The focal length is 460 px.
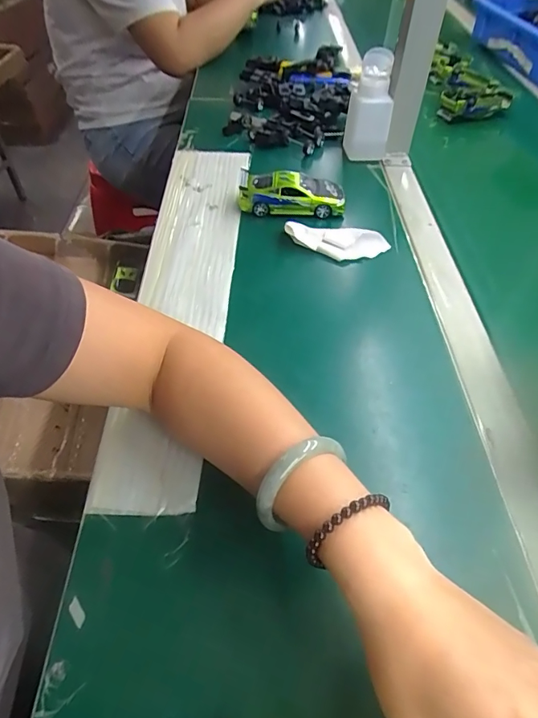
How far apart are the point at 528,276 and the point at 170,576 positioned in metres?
0.97

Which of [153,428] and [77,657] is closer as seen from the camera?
[77,657]

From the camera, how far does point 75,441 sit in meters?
0.59

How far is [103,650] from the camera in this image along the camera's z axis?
0.864 ft

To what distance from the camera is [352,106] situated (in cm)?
63.9

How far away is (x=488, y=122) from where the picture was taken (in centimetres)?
77.0

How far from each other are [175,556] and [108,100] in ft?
3.55

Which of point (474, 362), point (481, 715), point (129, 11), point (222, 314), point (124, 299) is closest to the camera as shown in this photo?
point (481, 715)

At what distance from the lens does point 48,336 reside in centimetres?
26.2

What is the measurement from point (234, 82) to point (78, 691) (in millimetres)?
910

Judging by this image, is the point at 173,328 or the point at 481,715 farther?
the point at 173,328

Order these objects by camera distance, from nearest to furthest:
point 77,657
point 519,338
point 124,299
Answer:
point 77,657 < point 124,299 < point 519,338

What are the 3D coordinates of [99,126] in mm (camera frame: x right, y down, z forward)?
(-392, -536, 1053)

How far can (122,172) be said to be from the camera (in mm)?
1099

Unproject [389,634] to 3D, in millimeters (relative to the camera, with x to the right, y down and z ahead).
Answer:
(53, 121, 200)

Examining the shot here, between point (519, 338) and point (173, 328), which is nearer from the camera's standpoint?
point (173, 328)

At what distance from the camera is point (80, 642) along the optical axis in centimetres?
26.8

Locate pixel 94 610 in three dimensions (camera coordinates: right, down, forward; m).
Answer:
(-0.107, 0.154, 0.279)

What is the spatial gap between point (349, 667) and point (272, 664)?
44 millimetres

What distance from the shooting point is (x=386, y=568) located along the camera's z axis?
21.7cm

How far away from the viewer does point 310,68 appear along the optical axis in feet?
2.81

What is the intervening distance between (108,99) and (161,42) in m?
0.22

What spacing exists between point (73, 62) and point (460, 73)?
0.82 meters
